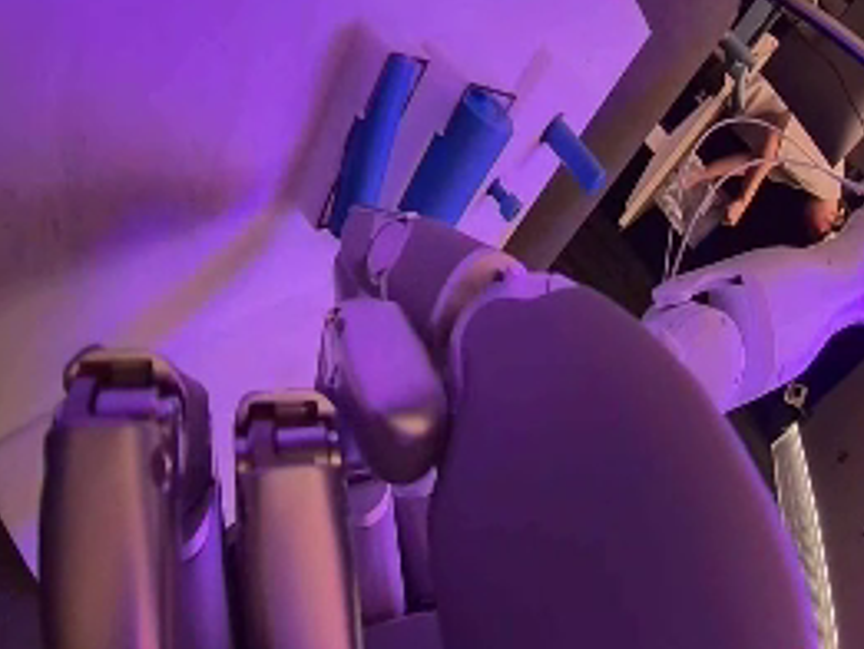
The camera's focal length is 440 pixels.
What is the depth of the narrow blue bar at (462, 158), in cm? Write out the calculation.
True size ≈ 2.2 cm
Edges: (433, 143), (488, 172)
Size in the image = √((488 − 433)² + (172 − 143)²) = 62 px
Distance from the camera = focal length × true size / size in the image = 440 × 2.2 / 62 = 15.6 cm
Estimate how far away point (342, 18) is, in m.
0.102
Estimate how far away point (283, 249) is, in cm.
15.2
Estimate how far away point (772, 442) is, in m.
2.770
